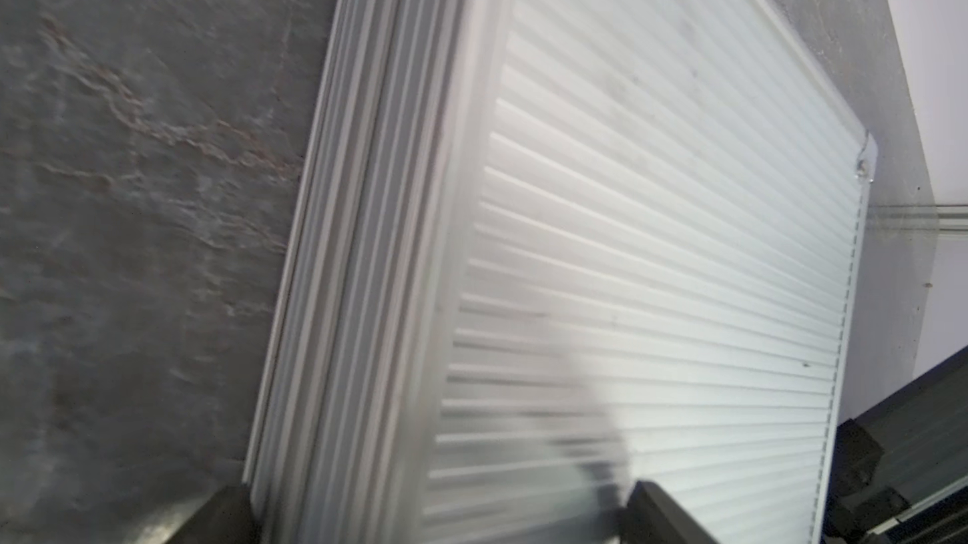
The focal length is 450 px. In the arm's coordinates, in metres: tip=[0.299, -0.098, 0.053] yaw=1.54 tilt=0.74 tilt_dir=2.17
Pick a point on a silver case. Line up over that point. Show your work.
Silver case: pixel (646, 209)
Where the gripper would land: (427, 510)
Gap right in the picture ≈ 0.042 m
Gap up in the picture ≈ 0.059 m
Picture right, in the arm's axes = (cos(yaw), sin(yaw)) = (cos(1.54), sin(1.54)) = (0.031, 1.000)
Picture up, in the arm's axes = (-sin(yaw), cos(yaw)) = (-1.000, 0.031)
Move = gap right × picture right + gap up × picture up = 0.042 × (0.031, 1.000) + 0.059 × (-1.000, 0.031) = (-0.058, 0.044) m
Target = tip + move = (0.299, -0.098) + (-0.058, 0.044) = (0.241, -0.054) m
Length of the move = √((-0.058)² + 0.044²) = 0.073 m
Lined up already (within 0.02 m)? 0.073 ≥ 0.02, so no
